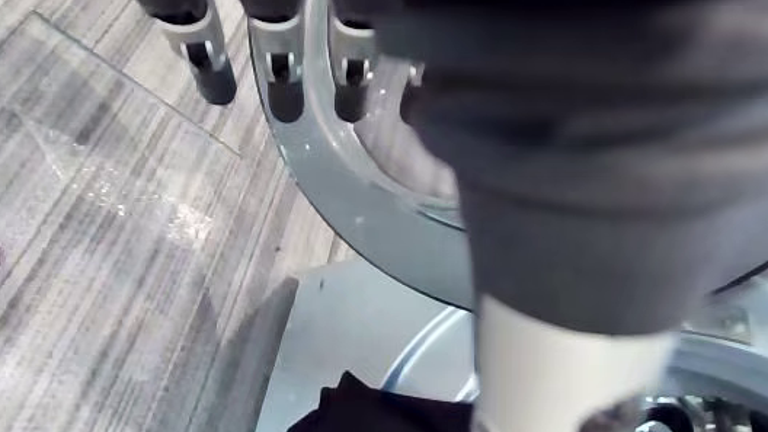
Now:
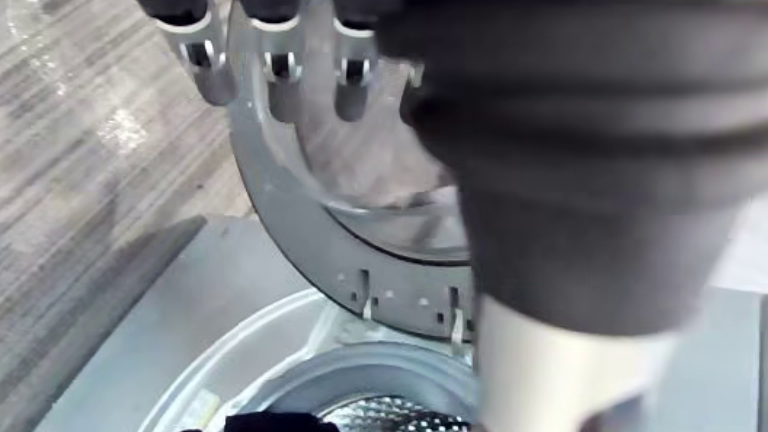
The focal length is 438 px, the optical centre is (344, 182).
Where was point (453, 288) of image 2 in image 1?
hidden
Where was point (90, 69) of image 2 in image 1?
[140, 179]
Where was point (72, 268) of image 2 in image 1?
[194, 378]
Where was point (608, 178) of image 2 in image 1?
on the gripper
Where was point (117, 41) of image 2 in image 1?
[152, 144]
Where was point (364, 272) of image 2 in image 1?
hidden
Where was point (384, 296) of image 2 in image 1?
hidden
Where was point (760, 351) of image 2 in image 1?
out of view
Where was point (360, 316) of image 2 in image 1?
hidden
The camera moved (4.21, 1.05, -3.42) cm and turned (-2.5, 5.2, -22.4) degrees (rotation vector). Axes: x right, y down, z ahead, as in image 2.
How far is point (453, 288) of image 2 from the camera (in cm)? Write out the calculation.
Match in image 1: hidden, so can't triangulate
Estimated depth ≈ 35.5 cm
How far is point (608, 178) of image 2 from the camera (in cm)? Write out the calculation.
Match in image 1: it moves with the camera, so can't triangulate
Estimated depth ≈ 4.2 cm
